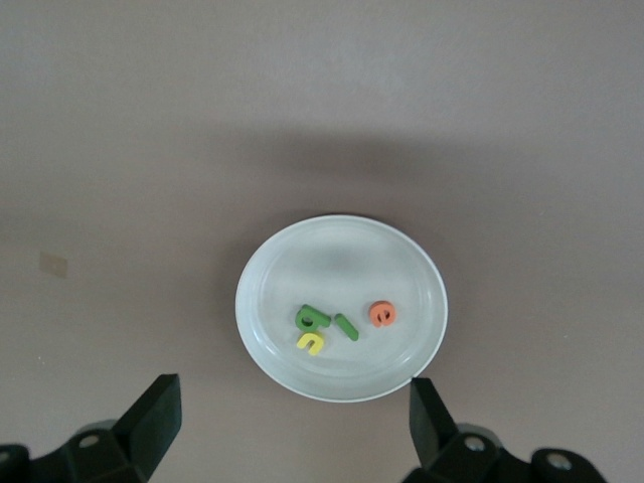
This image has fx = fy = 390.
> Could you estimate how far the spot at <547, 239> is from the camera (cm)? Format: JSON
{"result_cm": 35.2}
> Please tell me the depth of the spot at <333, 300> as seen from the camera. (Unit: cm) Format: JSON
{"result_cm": 38.4}
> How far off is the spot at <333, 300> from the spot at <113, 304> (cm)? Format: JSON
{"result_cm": 23.6}
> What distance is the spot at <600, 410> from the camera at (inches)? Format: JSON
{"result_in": 15.8}
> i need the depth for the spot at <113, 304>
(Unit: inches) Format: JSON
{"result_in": 16.2}
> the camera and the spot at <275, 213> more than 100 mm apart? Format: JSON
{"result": true}
